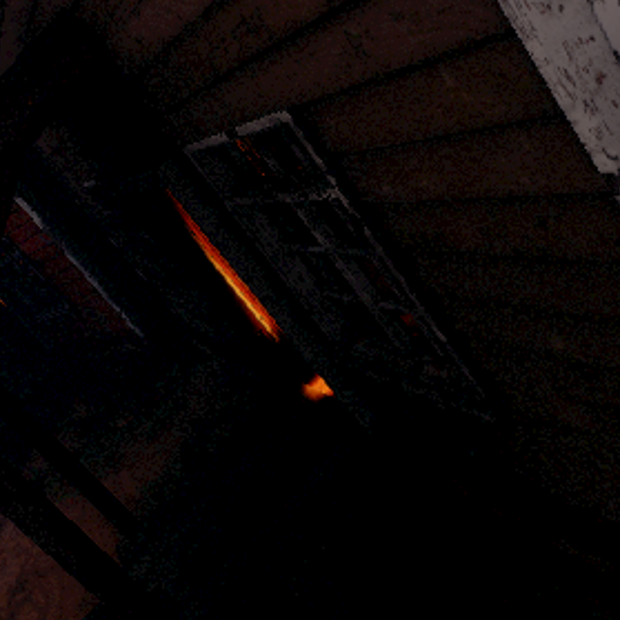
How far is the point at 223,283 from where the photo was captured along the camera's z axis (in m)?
6.01

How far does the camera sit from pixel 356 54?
1.92 metres

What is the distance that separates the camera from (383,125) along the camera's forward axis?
208 centimetres

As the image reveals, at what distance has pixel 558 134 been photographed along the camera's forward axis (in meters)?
1.55

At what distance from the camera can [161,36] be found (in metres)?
2.88

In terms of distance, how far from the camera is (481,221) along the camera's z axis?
81.2 inches

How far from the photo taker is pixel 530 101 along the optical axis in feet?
5.00

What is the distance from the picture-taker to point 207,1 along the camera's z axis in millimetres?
2343

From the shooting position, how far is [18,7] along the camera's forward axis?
4.30 metres
